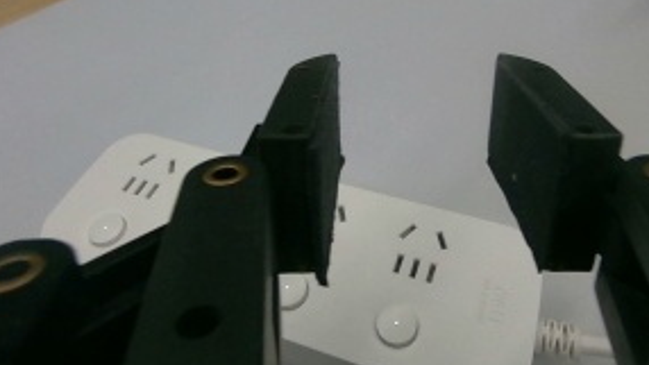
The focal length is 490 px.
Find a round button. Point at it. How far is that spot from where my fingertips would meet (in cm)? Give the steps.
Where the fingertips would meet: at (403, 96), depth: about 10.8 cm
Round button: at (395, 325), depth: about 17.3 cm
Forward = object depth - fingertip depth = 17.3 - 10.8 = 6.5 cm
Right of the fingertips: about 0.0 cm
Down from the fingertips: about 7.8 cm
Distance = sqrt(forward^2 + right^2 + down^2) = sqrt(6.5^2 + 0.0^2 + 7.8^2) = 10.2 cm
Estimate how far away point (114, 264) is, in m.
0.070
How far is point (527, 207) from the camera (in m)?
0.092
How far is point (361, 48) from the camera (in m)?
0.325
